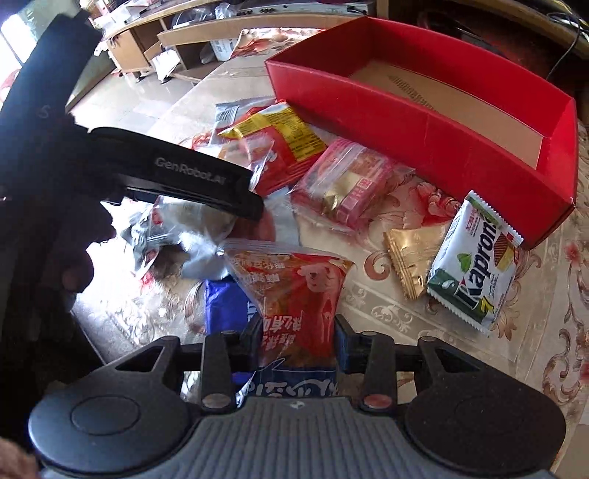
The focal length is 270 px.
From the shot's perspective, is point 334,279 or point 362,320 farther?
point 362,320

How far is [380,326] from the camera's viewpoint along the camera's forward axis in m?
0.17

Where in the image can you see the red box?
(423, 128)

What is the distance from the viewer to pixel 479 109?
227 millimetres

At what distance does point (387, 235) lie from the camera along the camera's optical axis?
18.4 centimetres

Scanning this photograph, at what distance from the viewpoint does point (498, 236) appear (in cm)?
15.1

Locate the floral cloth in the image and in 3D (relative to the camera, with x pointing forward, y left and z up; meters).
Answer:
(491, 351), at (0.142, -0.131, -0.064)

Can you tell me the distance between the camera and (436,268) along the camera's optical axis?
0.489ft

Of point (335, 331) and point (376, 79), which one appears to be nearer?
point (335, 331)

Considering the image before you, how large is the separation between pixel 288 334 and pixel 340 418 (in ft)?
0.24

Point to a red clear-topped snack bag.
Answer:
[295,287]

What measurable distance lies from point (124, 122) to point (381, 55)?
1253mm

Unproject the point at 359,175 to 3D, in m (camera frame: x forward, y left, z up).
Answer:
(0.189, -0.045, 0.058)

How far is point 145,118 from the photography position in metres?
0.97

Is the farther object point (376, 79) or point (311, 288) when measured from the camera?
point (376, 79)

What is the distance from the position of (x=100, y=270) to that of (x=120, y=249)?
0.04 metres

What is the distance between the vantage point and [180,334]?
192mm

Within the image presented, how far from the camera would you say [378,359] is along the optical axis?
7.6 cm

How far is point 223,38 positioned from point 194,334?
63.5 cm

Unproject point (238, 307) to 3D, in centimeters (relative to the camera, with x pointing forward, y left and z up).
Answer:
(17.8, 3.9, -3.4)
